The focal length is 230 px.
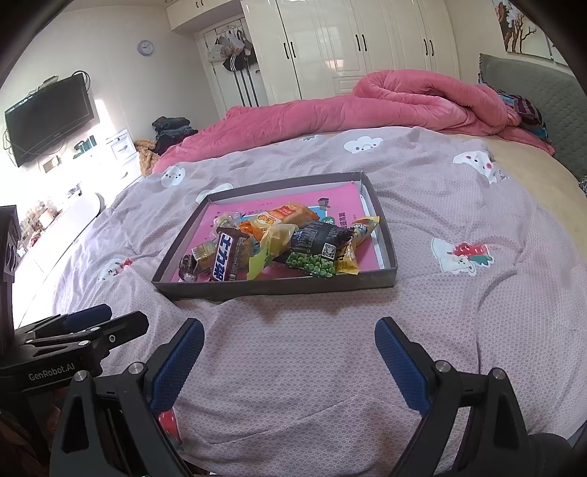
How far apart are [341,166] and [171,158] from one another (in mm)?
677

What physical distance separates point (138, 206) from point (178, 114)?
7.920 ft

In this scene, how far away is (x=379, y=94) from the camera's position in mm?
733

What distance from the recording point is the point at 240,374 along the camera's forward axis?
0.186 metres

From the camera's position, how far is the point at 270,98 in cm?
222.4

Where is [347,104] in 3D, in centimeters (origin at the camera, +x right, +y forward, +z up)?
(20.3, 65.6, 54.6)

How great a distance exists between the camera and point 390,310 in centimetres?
20.2

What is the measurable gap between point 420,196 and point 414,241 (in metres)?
0.095

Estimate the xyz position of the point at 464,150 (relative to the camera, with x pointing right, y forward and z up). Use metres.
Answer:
(0.418, 0.377, 0.257)

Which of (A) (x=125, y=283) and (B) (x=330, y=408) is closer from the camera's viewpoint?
(B) (x=330, y=408)

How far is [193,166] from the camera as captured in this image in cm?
60.9

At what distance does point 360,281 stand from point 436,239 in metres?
0.140

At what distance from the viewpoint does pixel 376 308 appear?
20.9cm

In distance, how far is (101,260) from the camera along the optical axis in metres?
0.373

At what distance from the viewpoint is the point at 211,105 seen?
2.706m

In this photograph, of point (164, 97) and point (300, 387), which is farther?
point (164, 97)

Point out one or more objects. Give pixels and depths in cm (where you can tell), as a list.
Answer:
- TV [47,117]
- green pea pack [315,251]: 21.7 cm
- orange pack [290,214]: 30.1 cm
- dark chocolate bar [223,255]: 25.2 cm
- shallow grey box [271,288]: 23.6 cm

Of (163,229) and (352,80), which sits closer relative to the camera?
(163,229)
